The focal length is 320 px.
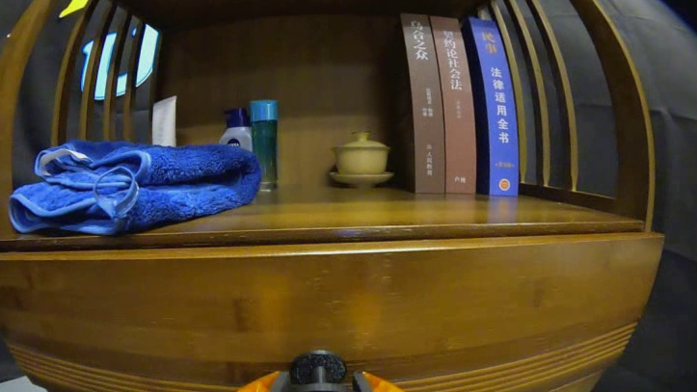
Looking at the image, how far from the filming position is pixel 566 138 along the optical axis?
0.271 meters

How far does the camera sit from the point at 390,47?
0.486 metres

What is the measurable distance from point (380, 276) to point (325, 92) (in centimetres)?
42.6

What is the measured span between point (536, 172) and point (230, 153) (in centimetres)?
33.4

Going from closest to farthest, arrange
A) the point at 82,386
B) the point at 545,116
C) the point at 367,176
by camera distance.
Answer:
1. the point at 82,386
2. the point at 545,116
3. the point at 367,176

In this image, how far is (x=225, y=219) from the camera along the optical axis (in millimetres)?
181

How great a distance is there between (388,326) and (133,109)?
0.467m

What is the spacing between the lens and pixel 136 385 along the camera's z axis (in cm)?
11.9

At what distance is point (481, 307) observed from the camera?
13.8 centimetres

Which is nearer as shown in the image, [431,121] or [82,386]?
[82,386]

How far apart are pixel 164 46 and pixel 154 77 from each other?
0.281ft

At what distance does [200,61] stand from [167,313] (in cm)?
50.6

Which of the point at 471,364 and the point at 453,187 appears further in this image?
the point at 453,187

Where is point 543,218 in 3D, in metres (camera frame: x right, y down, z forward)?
(0.124, 0.011, 0.173)

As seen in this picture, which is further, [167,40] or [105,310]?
[167,40]

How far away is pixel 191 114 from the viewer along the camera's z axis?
1.538 feet

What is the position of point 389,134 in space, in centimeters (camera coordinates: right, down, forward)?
(6.7, -11.6, 50.0)

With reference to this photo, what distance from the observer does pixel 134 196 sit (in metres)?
0.136

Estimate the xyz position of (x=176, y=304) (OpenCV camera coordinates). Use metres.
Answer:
(-0.081, 0.055, 0.123)

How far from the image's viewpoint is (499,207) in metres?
0.224

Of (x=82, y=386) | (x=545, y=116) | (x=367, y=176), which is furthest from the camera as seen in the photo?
(x=367, y=176)

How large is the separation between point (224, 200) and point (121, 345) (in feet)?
0.470

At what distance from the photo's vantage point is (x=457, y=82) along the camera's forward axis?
330 mm
